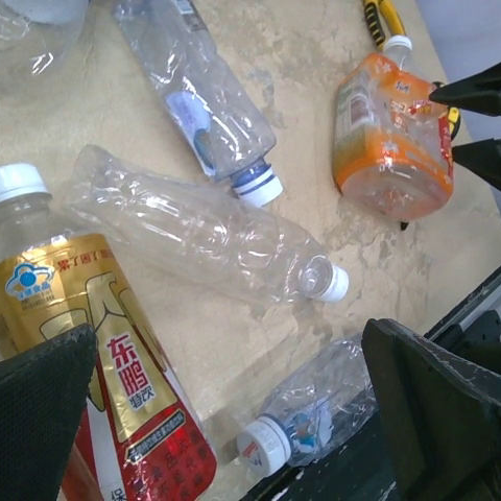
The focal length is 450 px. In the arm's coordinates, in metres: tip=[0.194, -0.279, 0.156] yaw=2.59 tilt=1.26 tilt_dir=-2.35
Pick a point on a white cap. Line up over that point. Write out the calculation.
White cap: at (13, 180)
Going straight down, the gripper lands at: (142, 352)
Error right in the image ≈ -0.066 m
Error up in the image ≈ 0.075 m
Image right, in the arm's axes = (cos(yaw), sin(yaw)) = (cos(2.59), sin(2.59)) = (-0.852, 0.524)
Image up, in the arm's axes = (-sin(yaw), cos(yaw)) = (-0.524, -0.852)
Move = error right × image right + error up × image up = -0.066 × (-0.852, 0.524) + 0.075 × (-0.524, -0.852) = (0.017, -0.098) m
Target = tip + move = (0.194, -0.279) + (0.017, -0.098) = (0.211, -0.377) m
Length of the move = √(0.017² + (-0.098)²) = 0.099 m
Lined up to begin with (within 0.02 m)? 0.099 ≥ 0.02, so no
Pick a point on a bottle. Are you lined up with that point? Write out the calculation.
Bottle: at (216, 240)
Going straight down, the gripper lands at: (142, 352)
Error right in the image ≈ 0.041 m
Error up in the image ≈ 0.067 m
Image right, in the arm's axes = (cos(yaw), sin(yaw)) = (cos(2.59), sin(2.59)) = (-0.852, 0.524)
Image up, in the arm's axes = (-sin(yaw), cos(yaw)) = (-0.524, -0.852)
Move = error right × image right + error up × image up = 0.041 × (-0.852, 0.524) + 0.067 × (-0.524, -0.852) = (-0.070, -0.036) m
Target = tip + move = (0.194, -0.279) + (-0.070, -0.036) = (0.124, -0.315) m
Length of the move = √((-0.070)² + (-0.036)²) = 0.079 m
Lined up (within 0.02 m)? 0.079 ≥ 0.02, so no
